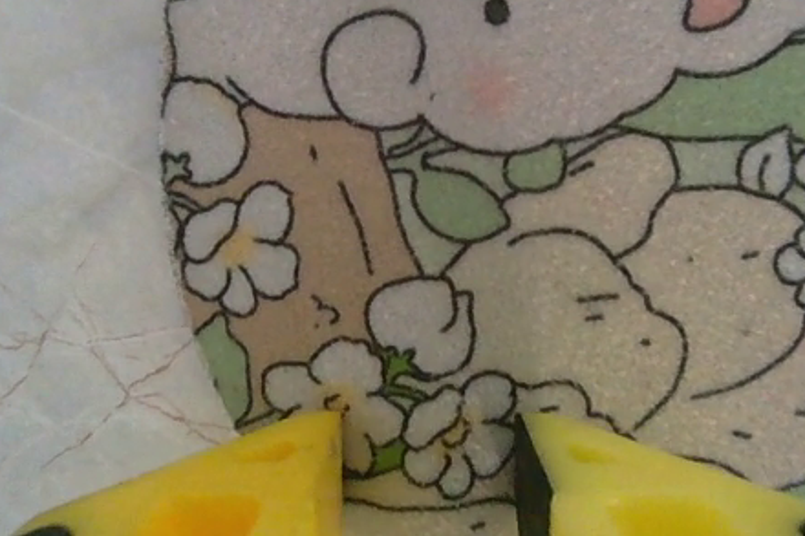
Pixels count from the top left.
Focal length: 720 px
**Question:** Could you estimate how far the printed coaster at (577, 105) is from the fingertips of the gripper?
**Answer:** ~48 millimeters.

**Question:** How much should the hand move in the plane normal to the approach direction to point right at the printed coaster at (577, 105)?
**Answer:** Right 17 millimeters; up 43 millimeters.

